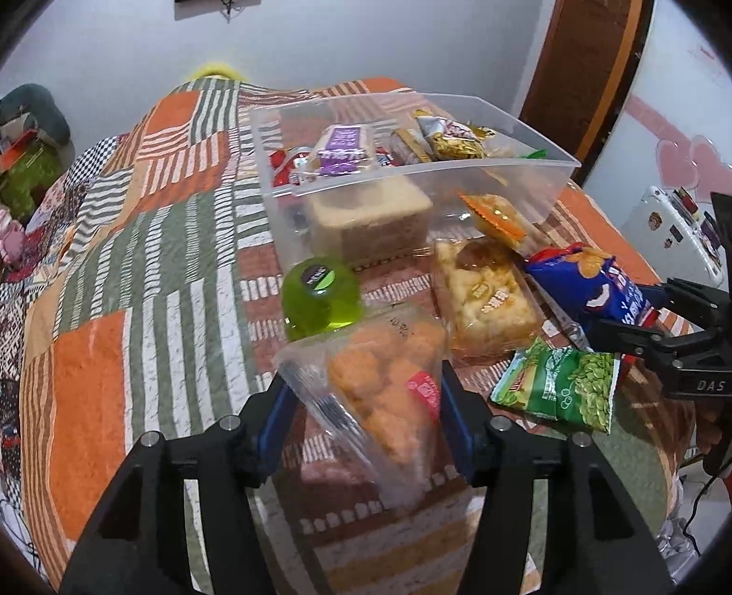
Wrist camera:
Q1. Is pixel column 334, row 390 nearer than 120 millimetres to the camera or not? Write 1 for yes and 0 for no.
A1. 1

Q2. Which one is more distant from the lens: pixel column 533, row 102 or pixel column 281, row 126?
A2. pixel column 533, row 102

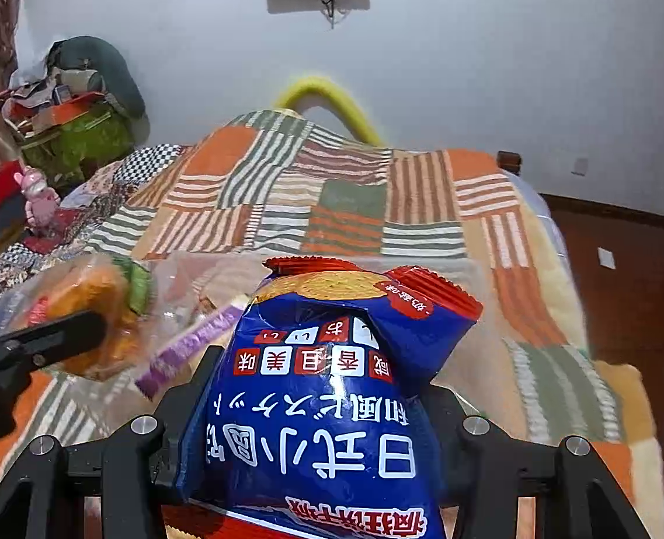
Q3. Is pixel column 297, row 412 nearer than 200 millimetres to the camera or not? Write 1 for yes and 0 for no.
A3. 1

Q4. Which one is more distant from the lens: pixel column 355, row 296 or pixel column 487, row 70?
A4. pixel column 487, row 70

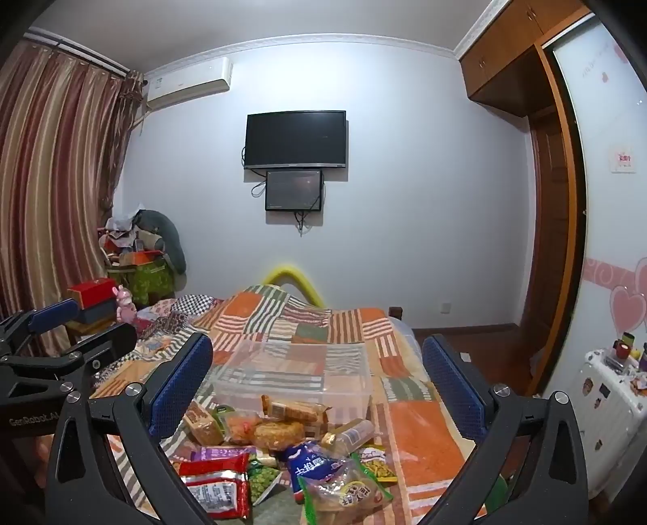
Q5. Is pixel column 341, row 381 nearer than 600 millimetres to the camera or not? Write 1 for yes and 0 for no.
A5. 1

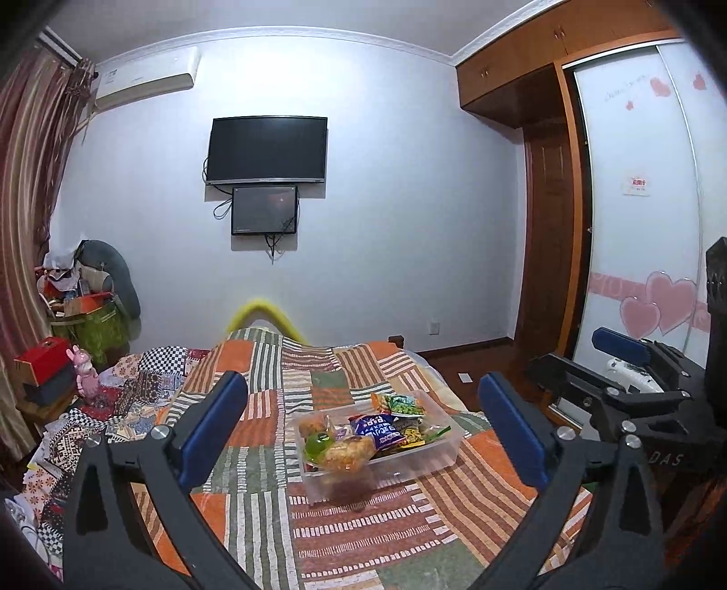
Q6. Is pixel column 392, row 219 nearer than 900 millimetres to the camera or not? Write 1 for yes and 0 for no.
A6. 0

